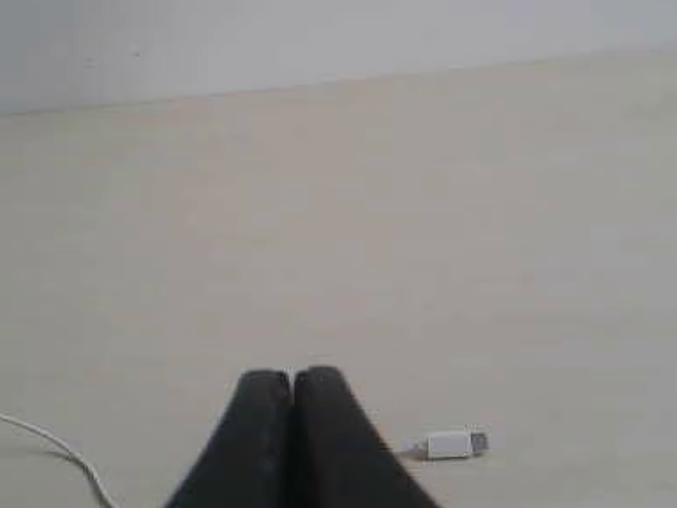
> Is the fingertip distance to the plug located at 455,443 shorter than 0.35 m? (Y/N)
Y
